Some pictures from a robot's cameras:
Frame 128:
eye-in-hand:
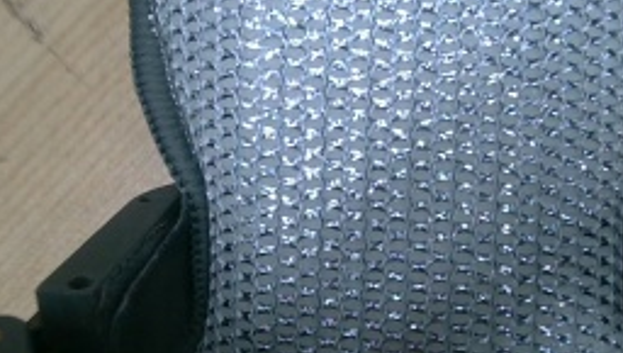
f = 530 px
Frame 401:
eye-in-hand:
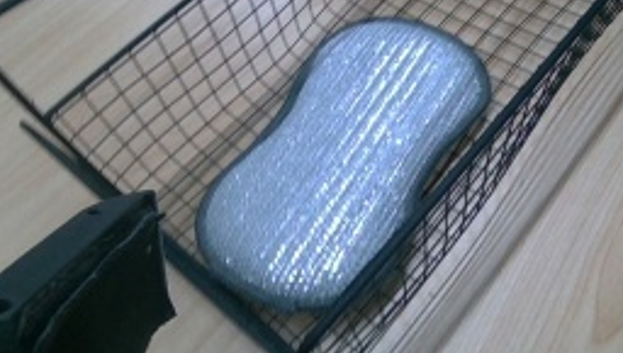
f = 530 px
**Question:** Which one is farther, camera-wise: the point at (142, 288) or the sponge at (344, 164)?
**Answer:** the sponge at (344, 164)

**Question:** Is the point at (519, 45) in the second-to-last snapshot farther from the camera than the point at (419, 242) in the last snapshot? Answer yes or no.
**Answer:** no

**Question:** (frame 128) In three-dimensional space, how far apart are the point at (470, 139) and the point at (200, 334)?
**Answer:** 2.0 inches

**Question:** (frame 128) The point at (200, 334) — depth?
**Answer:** 3.3 inches

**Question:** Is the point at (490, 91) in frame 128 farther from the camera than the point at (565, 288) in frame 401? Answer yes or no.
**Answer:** no

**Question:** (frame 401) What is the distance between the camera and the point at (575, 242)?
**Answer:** 8.9 inches

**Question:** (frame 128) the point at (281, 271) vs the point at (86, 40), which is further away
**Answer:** the point at (86, 40)

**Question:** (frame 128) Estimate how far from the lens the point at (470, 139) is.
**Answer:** 3.0 inches

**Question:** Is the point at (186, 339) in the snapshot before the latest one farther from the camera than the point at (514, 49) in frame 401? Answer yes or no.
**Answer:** no

